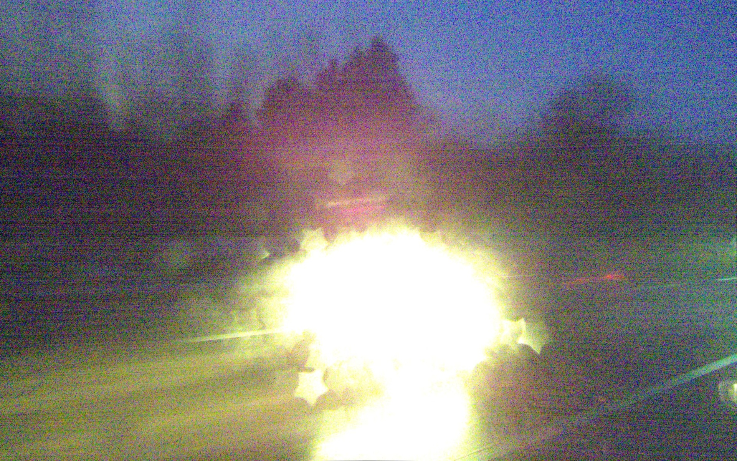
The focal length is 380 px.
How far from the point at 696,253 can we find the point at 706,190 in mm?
14467

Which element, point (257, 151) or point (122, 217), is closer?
point (122, 217)

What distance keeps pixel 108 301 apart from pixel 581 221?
27.2 metres

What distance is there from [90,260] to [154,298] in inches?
152

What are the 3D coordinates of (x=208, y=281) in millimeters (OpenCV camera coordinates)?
(-4714, 1332, 10949)

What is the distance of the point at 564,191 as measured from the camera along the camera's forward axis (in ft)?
79.7

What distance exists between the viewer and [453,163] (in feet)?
69.9

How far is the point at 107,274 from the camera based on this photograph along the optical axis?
1008cm

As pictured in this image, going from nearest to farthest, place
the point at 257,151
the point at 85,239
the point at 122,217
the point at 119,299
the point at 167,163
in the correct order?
the point at 119,299
the point at 85,239
the point at 122,217
the point at 167,163
the point at 257,151

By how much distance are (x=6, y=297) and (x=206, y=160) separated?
8.91 m

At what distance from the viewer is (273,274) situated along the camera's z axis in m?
12.4

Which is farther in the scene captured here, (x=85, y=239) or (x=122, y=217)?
(x=122, y=217)

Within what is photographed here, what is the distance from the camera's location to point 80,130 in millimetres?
15530

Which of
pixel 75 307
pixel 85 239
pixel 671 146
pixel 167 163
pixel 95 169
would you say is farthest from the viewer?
pixel 671 146

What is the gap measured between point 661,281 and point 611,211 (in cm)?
1576

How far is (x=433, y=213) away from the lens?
781 inches

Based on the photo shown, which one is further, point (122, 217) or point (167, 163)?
point (167, 163)

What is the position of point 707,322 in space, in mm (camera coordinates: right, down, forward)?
(5831, 1492, 6557)

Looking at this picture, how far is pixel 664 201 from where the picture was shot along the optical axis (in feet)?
102

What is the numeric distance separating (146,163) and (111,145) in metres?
3.11

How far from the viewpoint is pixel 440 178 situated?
19.7 m

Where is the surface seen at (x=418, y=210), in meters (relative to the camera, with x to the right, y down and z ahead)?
(2.32, -1.09, 18.70)

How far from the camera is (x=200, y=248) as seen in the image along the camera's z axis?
12.6m
